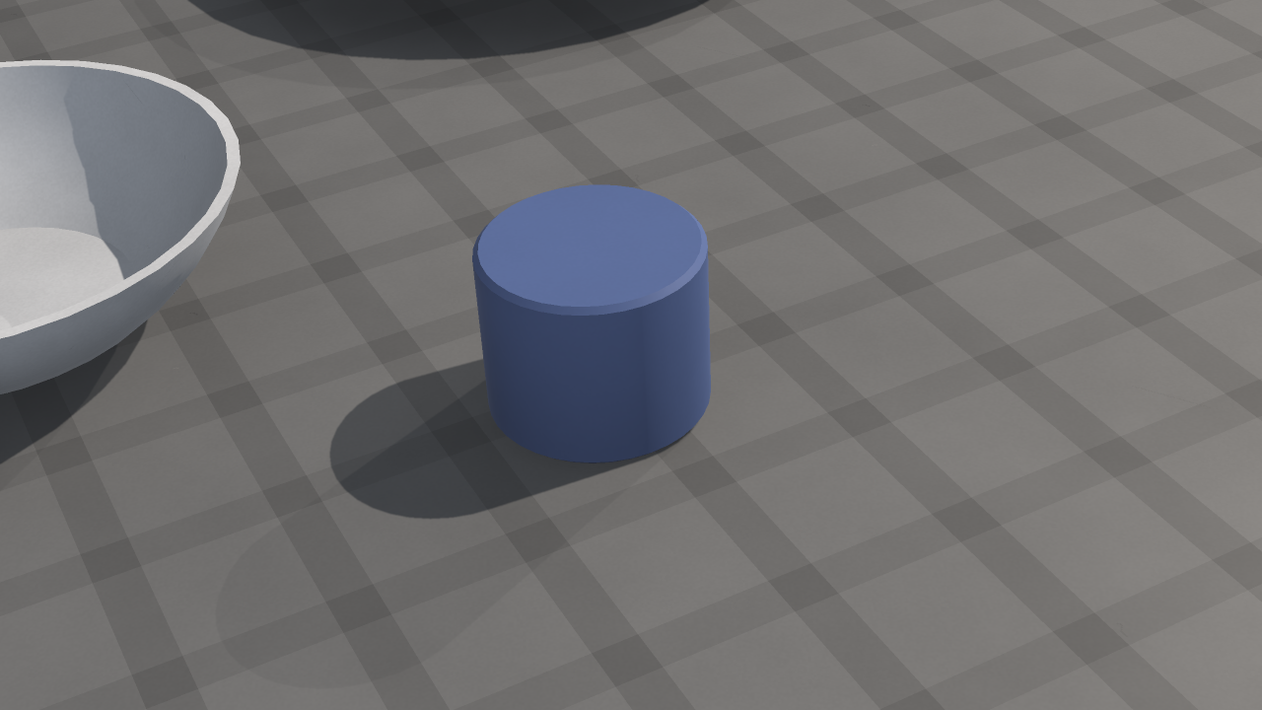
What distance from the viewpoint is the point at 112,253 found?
45.3cm

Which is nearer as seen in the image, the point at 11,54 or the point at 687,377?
the point at 687,377

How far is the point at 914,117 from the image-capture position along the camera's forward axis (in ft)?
1.638

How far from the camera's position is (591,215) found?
390 mm

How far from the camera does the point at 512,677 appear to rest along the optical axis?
33.8 centimetres

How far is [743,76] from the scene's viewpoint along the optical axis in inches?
20.58

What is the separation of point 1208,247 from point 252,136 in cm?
25.4

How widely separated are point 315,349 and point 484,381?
0.140 ft

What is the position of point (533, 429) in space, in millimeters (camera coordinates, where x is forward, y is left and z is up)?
(384, 20, -16)

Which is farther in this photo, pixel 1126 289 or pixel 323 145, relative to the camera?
pixel 323 145

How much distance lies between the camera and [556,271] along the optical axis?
373 millimetres

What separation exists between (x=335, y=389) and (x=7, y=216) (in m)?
0.116

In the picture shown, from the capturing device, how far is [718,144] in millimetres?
492

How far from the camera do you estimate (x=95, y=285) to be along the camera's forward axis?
17.41 inches

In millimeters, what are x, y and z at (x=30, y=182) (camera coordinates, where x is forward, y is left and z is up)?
(469, 154, 44)

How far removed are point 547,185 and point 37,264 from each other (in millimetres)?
129

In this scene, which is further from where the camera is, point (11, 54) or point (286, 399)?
point (11, 54)
